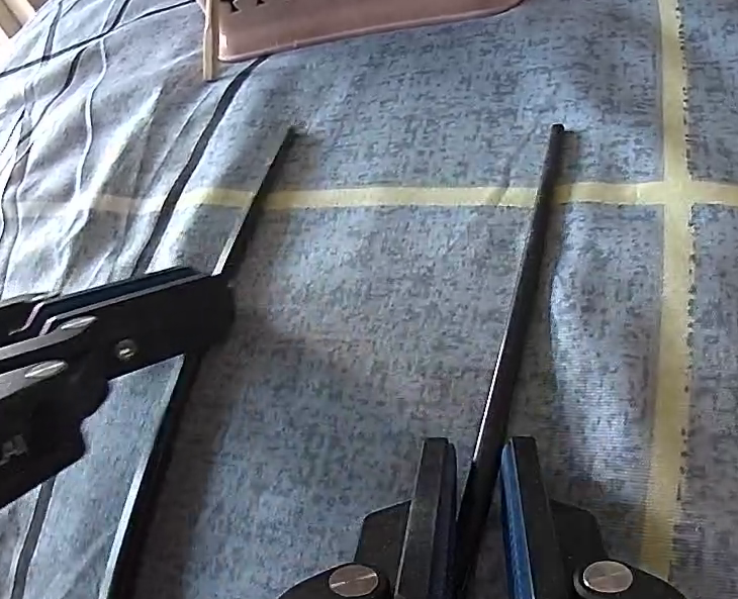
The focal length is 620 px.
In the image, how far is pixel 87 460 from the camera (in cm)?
17.2

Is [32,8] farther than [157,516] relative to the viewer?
Yes

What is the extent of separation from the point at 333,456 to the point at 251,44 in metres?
0.197

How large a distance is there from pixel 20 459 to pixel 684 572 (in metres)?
0.121

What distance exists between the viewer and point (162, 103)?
0.264 metres

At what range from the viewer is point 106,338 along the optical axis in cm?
13.7

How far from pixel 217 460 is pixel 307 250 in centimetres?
6.5

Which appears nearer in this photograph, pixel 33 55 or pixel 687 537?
pixel 687 537

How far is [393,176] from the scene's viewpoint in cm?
18.3

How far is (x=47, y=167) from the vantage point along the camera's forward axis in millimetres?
282

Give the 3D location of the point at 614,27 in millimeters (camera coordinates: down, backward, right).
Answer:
(-93, -185, 80)

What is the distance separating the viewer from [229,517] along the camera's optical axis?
0.470 ft

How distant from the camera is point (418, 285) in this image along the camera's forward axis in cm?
15.8

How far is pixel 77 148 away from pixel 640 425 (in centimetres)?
27.6

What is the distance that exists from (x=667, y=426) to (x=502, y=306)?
48mm

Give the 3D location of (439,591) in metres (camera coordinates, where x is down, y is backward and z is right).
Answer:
(0.041, -0.080, 0.009)

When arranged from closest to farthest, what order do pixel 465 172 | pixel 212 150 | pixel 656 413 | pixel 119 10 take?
1. pixel 656 413
2. pixel 465 172
3. pixel 212 150
4. pixel 119 10

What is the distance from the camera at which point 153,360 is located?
0.149 metres

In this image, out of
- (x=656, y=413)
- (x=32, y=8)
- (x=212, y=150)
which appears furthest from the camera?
(x=32, y=8)

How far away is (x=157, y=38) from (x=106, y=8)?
5.00 inches

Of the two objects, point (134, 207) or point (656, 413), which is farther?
point (134, 207)

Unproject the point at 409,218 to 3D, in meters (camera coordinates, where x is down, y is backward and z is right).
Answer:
(-0.022, -0.171, 0.011)

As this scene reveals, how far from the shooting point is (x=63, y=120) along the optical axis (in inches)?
12.05
